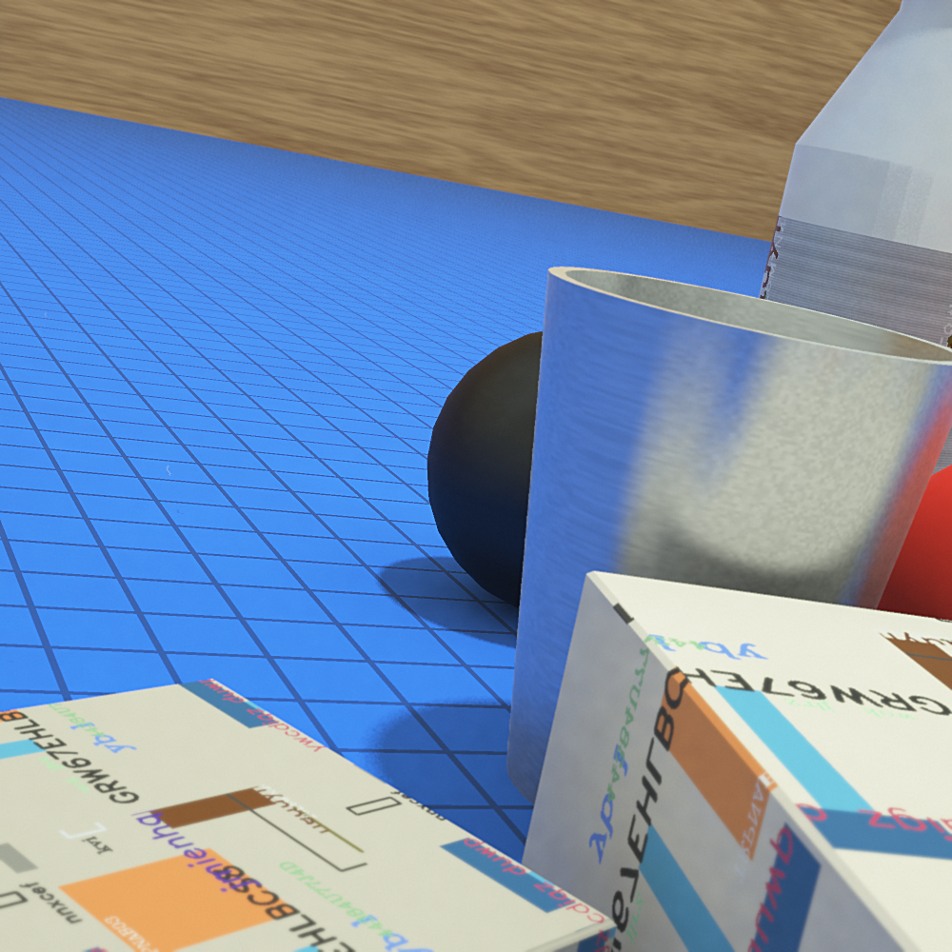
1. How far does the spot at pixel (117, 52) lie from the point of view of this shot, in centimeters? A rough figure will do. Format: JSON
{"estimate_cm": 287}
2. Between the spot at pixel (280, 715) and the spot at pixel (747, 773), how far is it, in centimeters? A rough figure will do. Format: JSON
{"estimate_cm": 14}
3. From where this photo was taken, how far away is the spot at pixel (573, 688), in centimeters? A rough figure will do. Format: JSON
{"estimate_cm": 24}
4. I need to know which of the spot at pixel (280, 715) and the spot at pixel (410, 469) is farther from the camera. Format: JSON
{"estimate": "spot at pixel (410, 469)"}
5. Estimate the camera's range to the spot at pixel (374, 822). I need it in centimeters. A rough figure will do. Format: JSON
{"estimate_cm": 20}
